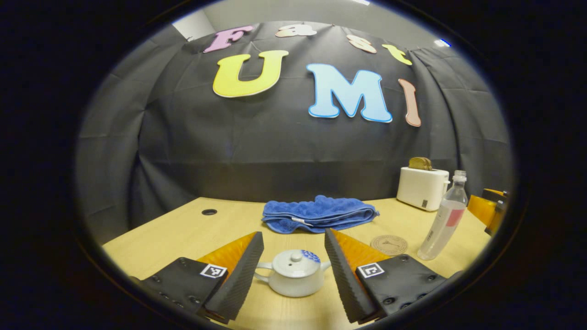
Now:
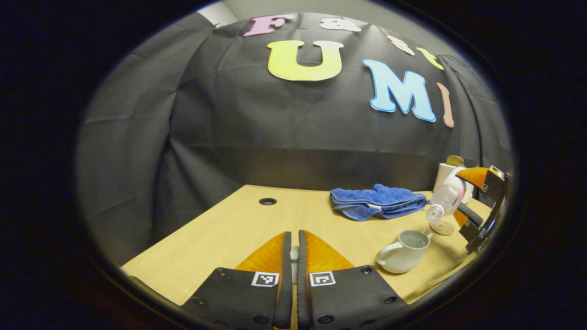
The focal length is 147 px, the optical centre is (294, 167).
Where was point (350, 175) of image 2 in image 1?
[290, 187]
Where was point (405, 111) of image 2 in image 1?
[351, 114]
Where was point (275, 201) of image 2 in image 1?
[216, 212]
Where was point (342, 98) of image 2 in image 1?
[280, 108]
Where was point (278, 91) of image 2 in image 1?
[220, 108]
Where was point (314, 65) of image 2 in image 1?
[253, 78]
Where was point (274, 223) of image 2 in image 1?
[202, 232]
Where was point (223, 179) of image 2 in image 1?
[181, 192]
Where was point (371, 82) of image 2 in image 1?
[313, 88]
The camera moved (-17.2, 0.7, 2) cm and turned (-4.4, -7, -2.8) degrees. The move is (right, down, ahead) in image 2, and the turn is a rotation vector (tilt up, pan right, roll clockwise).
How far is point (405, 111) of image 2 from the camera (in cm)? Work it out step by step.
Match in image 1: (351, 114)
Lens distortion: too large to triangulate
Estimated depth ~ 46.1 cm
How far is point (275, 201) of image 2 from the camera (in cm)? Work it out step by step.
Match in image 1: (216, 212)
Lens distortion: too large to triangulate
Estimated depth ~ 47.6 cm
